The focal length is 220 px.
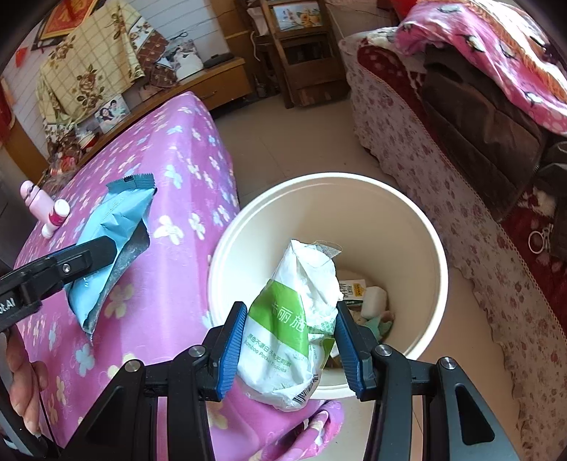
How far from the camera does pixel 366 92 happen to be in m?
0.584

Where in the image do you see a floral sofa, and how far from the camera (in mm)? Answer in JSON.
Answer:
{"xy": [447, 167], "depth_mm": 371}

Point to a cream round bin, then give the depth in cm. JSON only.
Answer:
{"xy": [411, 219], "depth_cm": 23.4}

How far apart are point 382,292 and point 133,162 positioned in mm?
519

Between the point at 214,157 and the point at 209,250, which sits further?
the point at 214,157

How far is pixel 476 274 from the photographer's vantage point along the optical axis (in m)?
0.397

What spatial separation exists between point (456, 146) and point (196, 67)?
1.616 metres

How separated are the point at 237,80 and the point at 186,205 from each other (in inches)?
50.90

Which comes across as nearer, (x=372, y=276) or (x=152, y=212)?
(x=152, y=212)

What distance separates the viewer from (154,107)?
3.600 ft

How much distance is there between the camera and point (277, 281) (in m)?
0.107

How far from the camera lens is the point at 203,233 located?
283mm

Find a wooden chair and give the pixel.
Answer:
(294, 47)

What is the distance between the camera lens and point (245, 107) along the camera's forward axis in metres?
1.473

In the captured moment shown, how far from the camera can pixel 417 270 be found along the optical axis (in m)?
0.240

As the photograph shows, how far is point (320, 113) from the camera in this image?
3.751 ft

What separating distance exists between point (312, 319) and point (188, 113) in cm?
54.3

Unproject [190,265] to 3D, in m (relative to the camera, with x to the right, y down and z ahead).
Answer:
(-0.093, 0.034, 0.209)

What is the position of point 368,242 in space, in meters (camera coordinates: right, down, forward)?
(0.136, 0.018, 0.339)

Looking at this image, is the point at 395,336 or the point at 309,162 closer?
the point at 395,336
